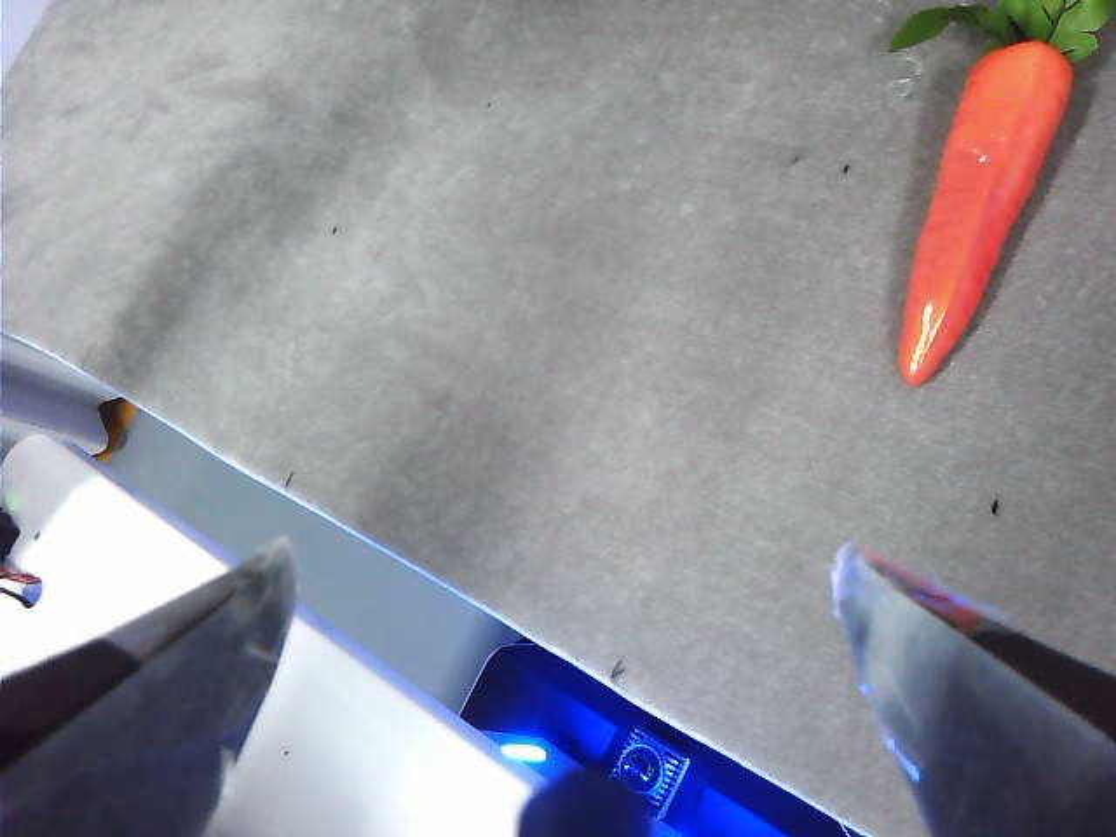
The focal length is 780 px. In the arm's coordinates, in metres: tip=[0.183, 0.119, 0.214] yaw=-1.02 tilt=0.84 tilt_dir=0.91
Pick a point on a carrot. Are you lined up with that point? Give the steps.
Carrot: at (1017, 88)
Where the gripper would land if it went straight down: (758, 675)
Offset right in the image ≈ 0.124 m
Offset up in the image ≈ 0.208 m
Image right, in the arm's axes = (cos(yaw), sin(yaw)) = (cos(-1.02), sin(-1.02)) = (0.523, -0.852)
Image up, in the arm's axes = (-sin(yaw), cos(yaw)) = (0.852, 0.523)
Move = offset right · image right + offset up · image up = 0.124 · (0.523, -0.852) + 0.208 · (0.852, 0.523) = (0.242, 0.003) m
Goal = tip + move = (0.183, 0.119) + (0.242, 0.003) = (0.425, 0.122) m
Distance to move = √(0.242² + 0.003²) = 0.242 m
Lined up (within 0.02 m)? 0.242 ≥ 0.02, so no
